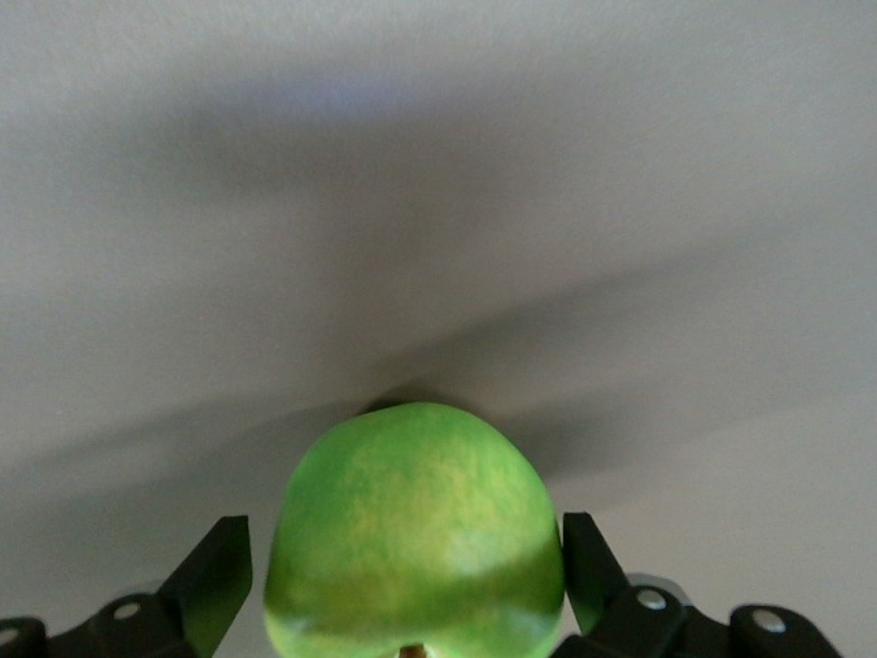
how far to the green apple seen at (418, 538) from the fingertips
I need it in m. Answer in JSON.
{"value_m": 0.045}
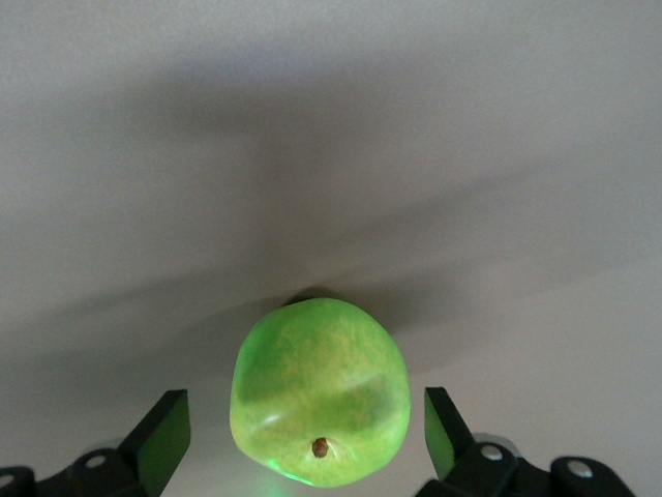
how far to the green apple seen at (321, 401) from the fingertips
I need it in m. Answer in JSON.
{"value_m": 0.008}
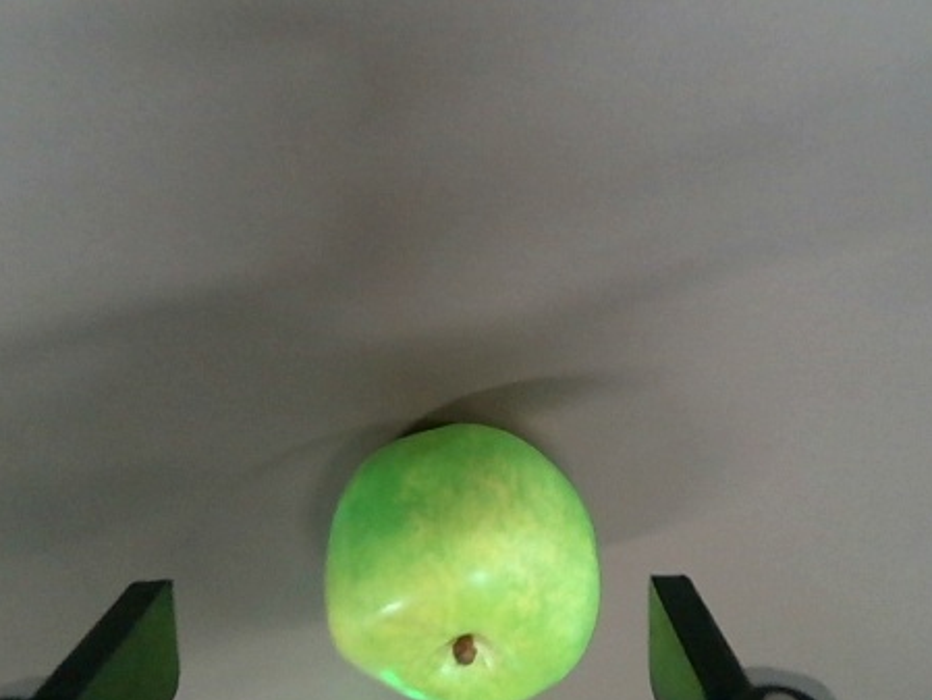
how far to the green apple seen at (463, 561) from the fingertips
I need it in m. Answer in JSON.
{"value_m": 0.054}
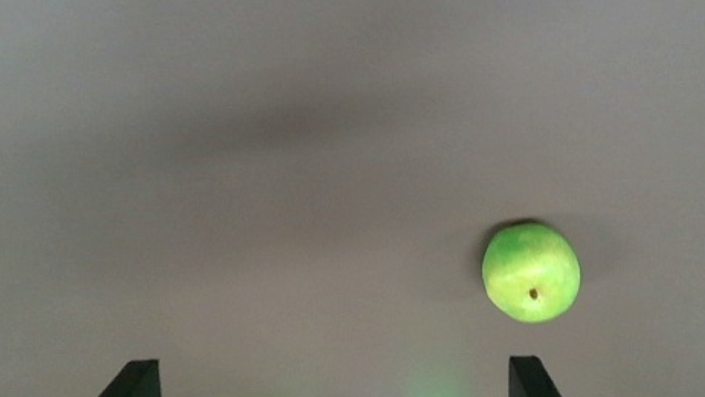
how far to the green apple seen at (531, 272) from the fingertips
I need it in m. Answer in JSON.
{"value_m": 0.356}
